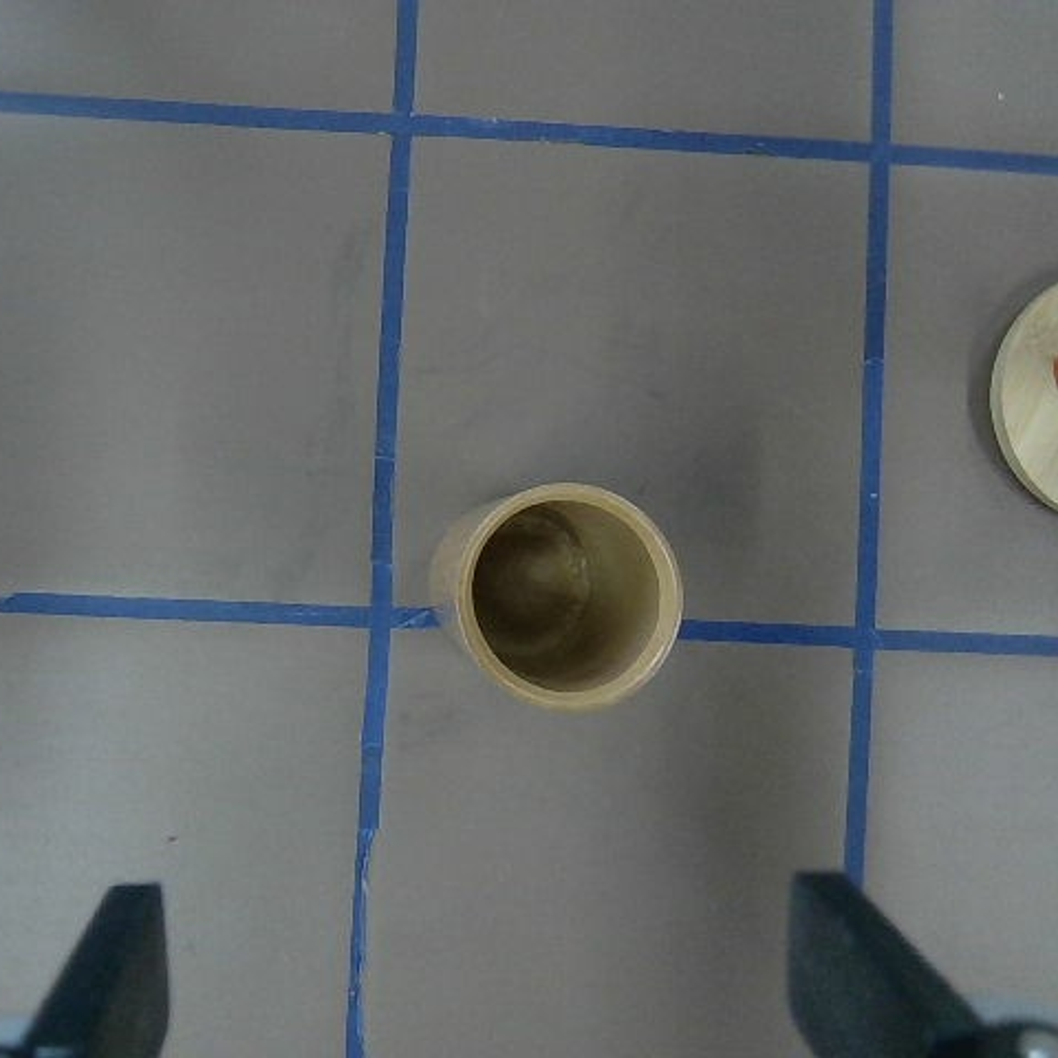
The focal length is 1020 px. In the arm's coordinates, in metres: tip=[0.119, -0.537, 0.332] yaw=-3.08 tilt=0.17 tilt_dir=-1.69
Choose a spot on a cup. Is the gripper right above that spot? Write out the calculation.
Cup: at (554, 583)
Going straight down, the gripper lands at: (402, 697)
Offset right in the image ~ 0.073 m
Offset up in the image ~ 0.055 m
Image right, in the arm's axes = (cos(yaw), sin(yaw)) = (cos(-3.08), sin(-3.08)) = (-0.998, -0.062)
Image up, in the arm's axes = (-sin(yaw), cos(yaw)) = (0.062, -0.998)
Move = offset right * image right + offset up * image up = 0.073 * (-0.998, -0.062) + 0.055 * (0.062, -0.998) = (-0.069, -0.059) m
Goal = tip + move = (0.119, -0.537) + (-0.069, -0.059) = (0.050, -0.596) m
Length of the move = sqrt((-0.069)**2 + (-0.059)**2) = 0.091 m
Lined up (within 0.02 m)? 0.091 >= 0.02, so no
